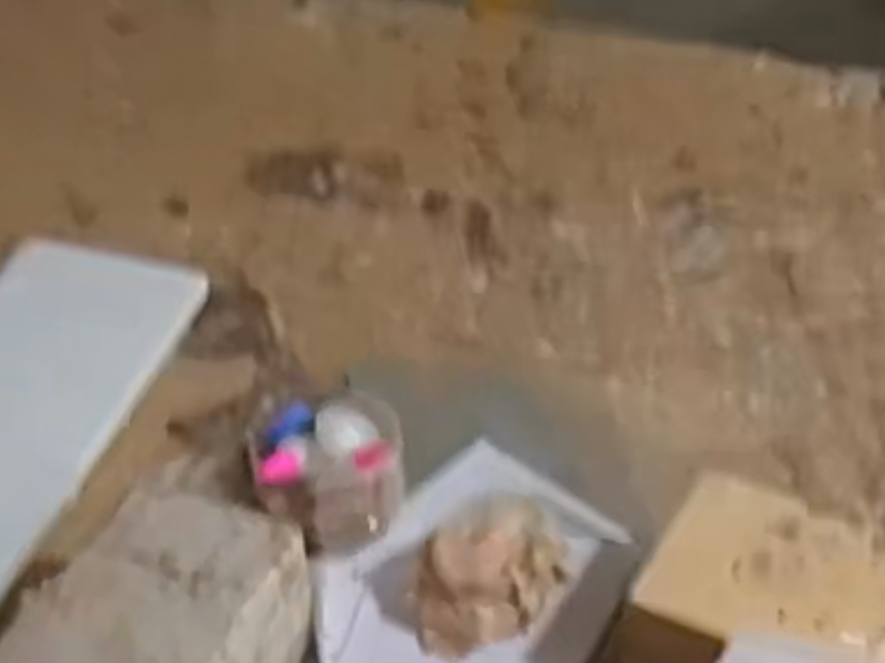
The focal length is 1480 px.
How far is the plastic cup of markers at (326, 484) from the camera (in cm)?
90.0
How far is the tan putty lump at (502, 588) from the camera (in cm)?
84.2
